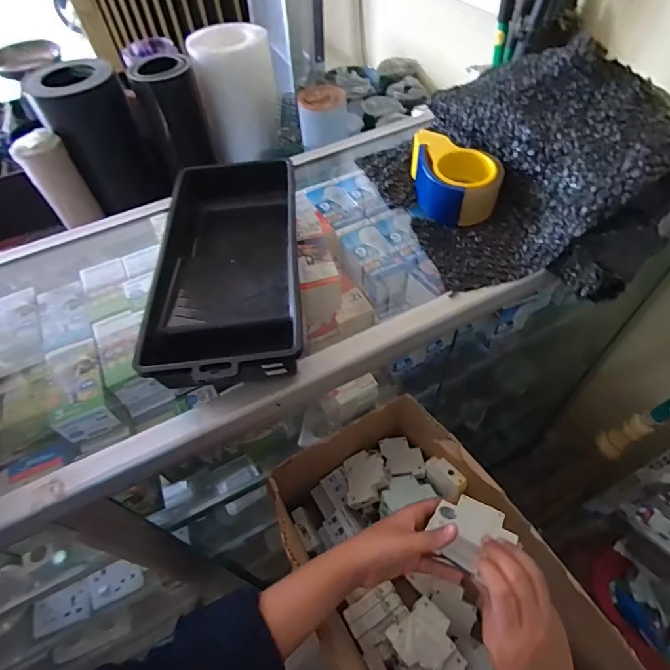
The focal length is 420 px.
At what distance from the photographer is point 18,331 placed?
1.919ft

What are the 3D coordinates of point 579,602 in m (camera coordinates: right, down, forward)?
(0.265, 0.290, 0.455)

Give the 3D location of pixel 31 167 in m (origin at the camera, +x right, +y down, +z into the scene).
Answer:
(-0.798, -0.440, 1.102)

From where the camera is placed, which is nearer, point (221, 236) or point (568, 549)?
point (221, 236)

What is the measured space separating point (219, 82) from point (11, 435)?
3.698ft

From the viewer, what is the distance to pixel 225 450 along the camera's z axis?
604 millimetres

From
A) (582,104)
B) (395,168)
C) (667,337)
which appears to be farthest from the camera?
(667,337)

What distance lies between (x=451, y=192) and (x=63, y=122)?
1018 mm

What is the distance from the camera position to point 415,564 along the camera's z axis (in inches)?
16.63

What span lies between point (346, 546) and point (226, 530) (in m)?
0.581

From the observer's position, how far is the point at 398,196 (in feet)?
1.991

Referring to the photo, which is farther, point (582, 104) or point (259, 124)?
point (259, 124)

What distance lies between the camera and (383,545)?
39.8 cm

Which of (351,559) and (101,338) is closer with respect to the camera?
(351,559)

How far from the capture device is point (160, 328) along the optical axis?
0.423 metres

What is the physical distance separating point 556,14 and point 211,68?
2.950ft

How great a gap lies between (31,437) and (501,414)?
1.145 m

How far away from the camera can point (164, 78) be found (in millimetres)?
1133

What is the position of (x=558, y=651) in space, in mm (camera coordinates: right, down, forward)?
(180, 255, 338)

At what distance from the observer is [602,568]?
3.465 ft

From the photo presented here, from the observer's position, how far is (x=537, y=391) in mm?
1161

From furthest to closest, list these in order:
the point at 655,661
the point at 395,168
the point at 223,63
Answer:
the point at 223,63
the point at 655,661
the point at 395,168

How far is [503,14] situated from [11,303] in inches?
38.70
